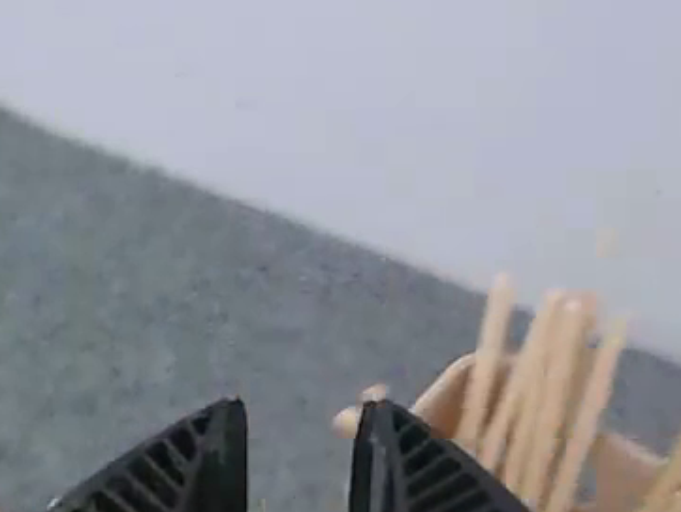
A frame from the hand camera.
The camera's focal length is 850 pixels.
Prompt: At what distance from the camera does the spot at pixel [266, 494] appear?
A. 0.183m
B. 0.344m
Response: B.

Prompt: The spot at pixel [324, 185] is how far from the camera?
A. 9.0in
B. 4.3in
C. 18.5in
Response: C.

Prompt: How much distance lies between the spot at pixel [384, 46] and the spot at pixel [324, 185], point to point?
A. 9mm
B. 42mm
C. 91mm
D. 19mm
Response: C.

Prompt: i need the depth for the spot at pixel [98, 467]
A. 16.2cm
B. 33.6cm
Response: B.

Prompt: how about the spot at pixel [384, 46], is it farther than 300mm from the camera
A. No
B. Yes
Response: B.

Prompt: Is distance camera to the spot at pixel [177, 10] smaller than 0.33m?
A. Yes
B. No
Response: B.

